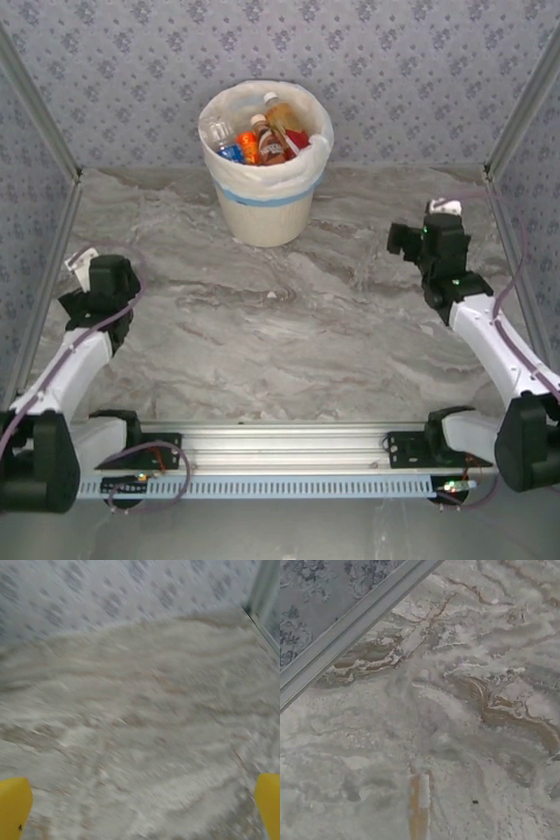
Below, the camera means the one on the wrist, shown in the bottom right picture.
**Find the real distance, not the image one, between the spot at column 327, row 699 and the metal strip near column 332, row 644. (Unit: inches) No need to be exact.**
3 in.

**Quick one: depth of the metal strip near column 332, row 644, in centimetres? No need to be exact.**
32 cm.

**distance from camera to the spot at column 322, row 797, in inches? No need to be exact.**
9 in.

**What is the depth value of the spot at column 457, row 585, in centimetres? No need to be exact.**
30 cm.

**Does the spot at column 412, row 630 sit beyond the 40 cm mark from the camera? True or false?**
False.

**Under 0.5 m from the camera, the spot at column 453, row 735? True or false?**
True.

